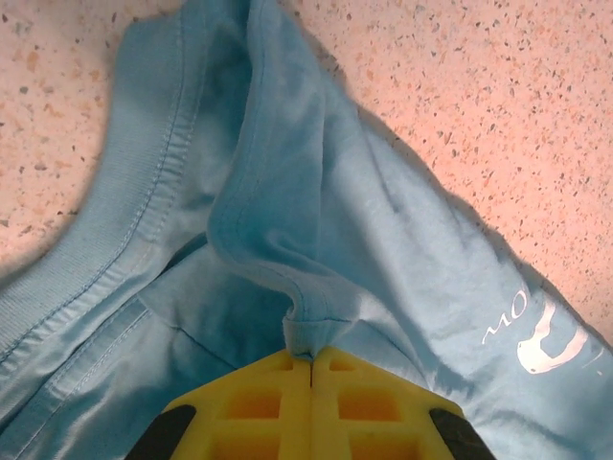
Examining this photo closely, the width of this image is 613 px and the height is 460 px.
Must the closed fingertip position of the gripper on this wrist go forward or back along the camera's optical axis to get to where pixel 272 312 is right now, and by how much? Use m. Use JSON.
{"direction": "forward", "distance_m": 0.069}

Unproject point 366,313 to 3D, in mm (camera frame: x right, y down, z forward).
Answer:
(23, 32, 142)

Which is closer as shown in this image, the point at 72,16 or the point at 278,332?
the point at 72,16

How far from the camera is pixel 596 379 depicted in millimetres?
321

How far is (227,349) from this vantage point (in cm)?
16.1

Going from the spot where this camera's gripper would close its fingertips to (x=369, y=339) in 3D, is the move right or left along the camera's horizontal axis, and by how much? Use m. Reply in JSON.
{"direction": "right", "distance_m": 0.025}

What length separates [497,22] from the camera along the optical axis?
0.555ft

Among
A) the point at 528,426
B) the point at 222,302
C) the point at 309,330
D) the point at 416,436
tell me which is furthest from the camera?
the point at 528,426

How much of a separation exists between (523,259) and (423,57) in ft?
0.495

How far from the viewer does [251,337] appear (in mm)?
163

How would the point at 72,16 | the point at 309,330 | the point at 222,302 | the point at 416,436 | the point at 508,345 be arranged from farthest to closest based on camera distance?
the point at 508,345 > the point at 222,302 > the point at 72,16 > the point at 309,330 > the point at 416,436

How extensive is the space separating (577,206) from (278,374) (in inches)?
9.91

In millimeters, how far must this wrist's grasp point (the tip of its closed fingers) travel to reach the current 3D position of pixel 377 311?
61

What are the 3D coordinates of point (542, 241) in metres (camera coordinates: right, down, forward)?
(0.153, 0.007, 0.240)

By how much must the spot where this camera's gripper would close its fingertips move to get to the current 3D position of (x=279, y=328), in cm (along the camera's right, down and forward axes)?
(-1.3, 0.9, 7.2)

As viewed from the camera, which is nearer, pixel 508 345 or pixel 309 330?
pixel 309 330

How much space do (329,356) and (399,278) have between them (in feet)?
0.350

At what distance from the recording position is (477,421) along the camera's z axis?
0.259m

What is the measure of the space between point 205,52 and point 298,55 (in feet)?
0.102

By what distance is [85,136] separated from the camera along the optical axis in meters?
0.122

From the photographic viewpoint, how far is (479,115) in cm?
18.4

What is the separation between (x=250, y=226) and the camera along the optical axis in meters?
0.124

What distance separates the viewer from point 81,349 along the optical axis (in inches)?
5.44

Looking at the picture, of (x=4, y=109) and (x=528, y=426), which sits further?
(x=528, y=426)

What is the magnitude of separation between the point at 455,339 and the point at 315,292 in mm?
154

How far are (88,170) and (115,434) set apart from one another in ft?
0.351

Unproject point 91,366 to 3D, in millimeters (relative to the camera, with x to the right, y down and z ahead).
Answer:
(-82, 52, 140)
